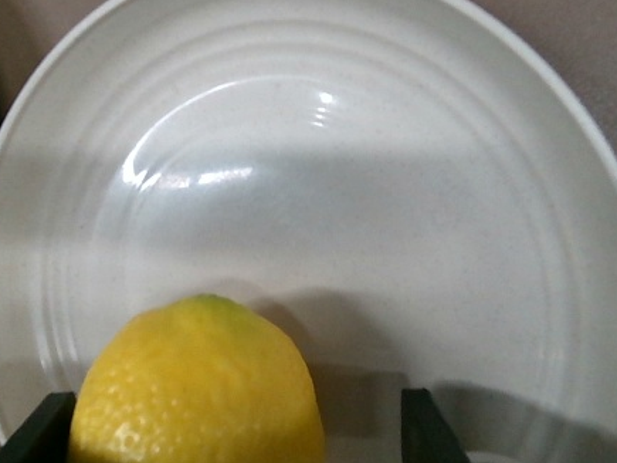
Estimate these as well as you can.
Operator: Of the point at [288, 192] and the point at [78, 432], which lies nearer to the camera? Answer in JSON.
Robot: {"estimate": "point at [78, 432]"}
Operator: Locate a plate with one point. Answer in JSON.
Robot: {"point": [387, 212]}
Operator: Which is the more distant of the point at [21, 405] and the lemon at [197, 425]? Answer in JSON.
Robot: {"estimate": "point at [21, 405]"}
